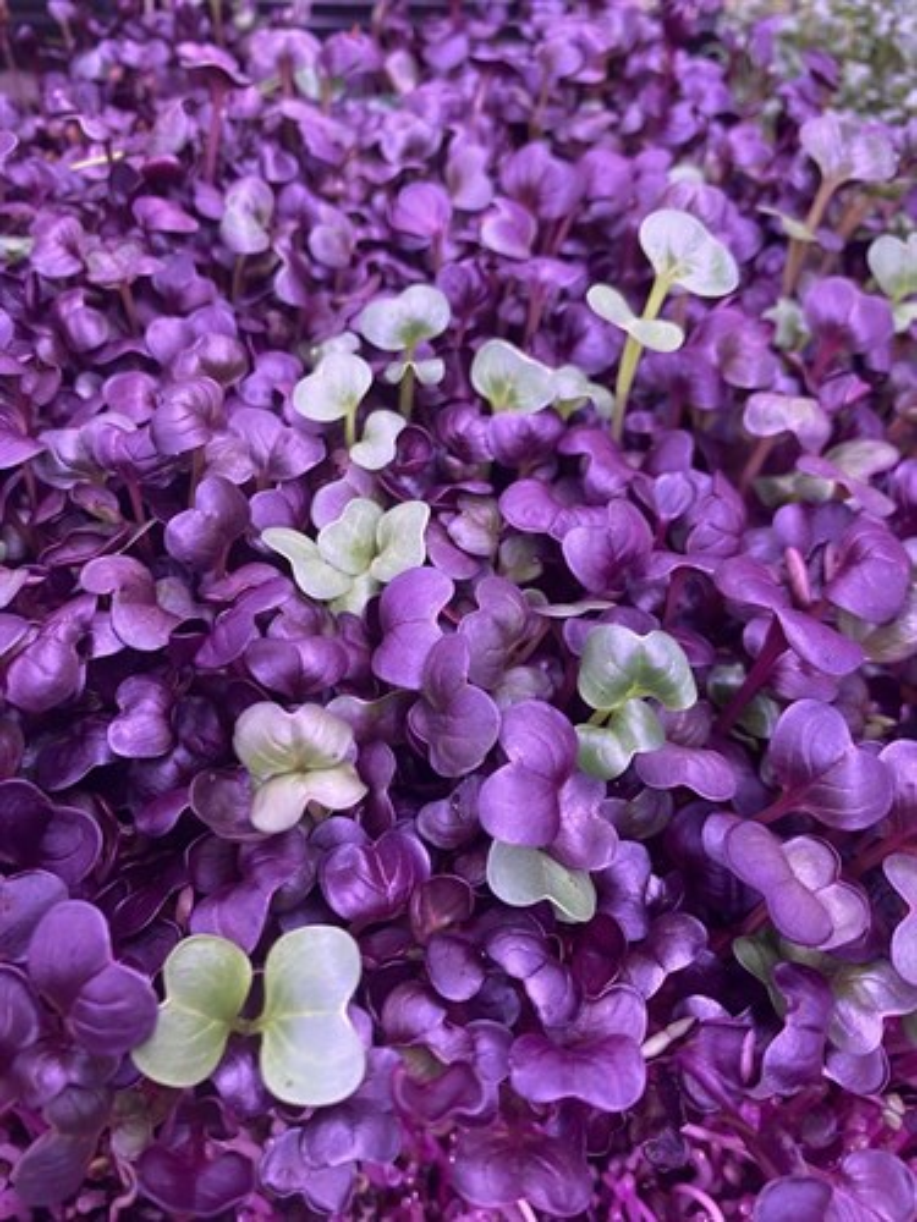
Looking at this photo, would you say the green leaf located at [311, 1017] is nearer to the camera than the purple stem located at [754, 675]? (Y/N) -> Y
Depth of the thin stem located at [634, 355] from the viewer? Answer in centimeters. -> 20.0 cm
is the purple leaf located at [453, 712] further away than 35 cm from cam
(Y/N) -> N
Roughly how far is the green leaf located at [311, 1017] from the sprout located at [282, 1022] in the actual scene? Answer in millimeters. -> 3 mm
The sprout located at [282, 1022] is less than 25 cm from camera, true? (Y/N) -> Y
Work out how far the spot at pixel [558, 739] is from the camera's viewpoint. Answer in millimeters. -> 159 mm
